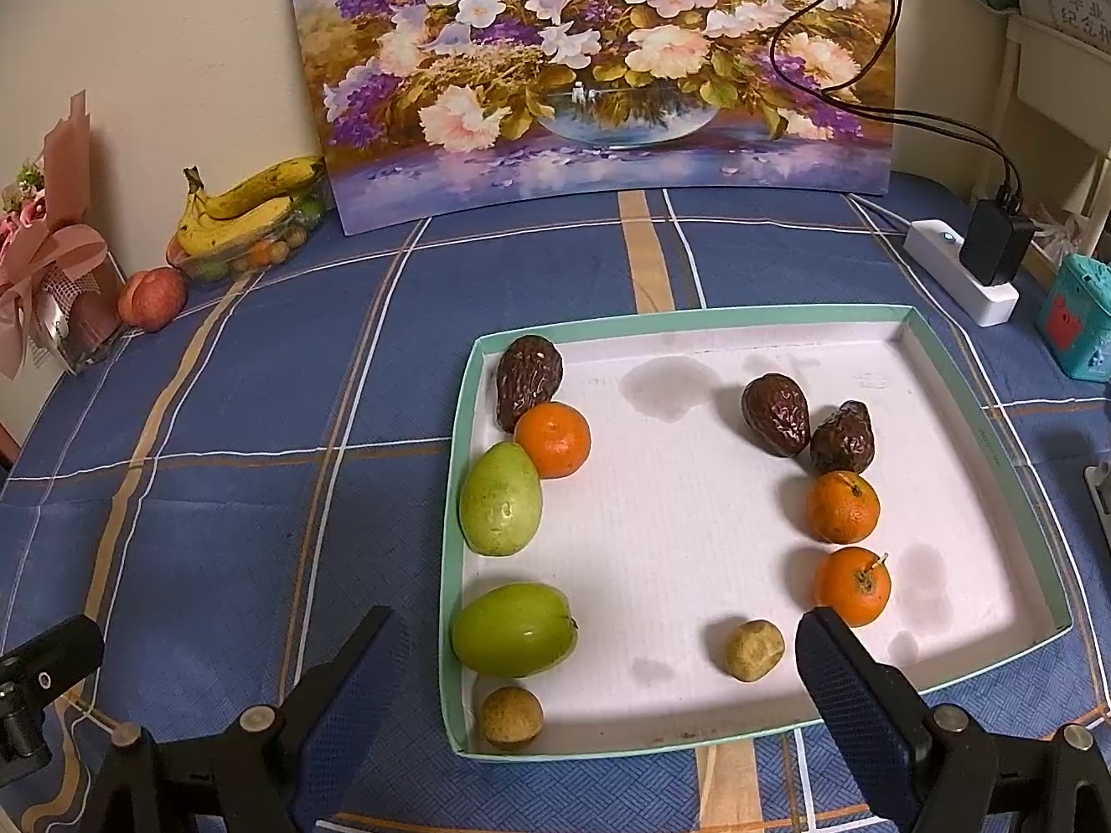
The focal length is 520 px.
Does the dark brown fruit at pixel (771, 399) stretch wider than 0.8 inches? Yes
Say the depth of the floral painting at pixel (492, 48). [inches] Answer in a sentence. The depth is 13.5 inches.
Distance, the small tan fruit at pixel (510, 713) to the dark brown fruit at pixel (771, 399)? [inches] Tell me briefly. Approximately 7.6 inches.
